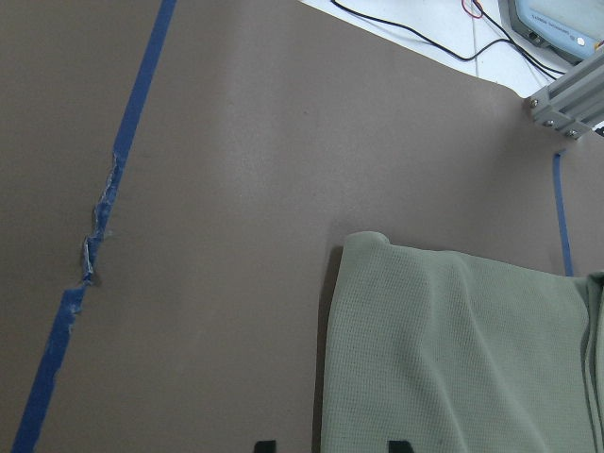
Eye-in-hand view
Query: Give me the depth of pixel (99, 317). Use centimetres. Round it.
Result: 24 cm
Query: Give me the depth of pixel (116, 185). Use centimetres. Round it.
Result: 27 cm
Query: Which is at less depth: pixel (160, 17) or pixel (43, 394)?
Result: pixel (43, 394)
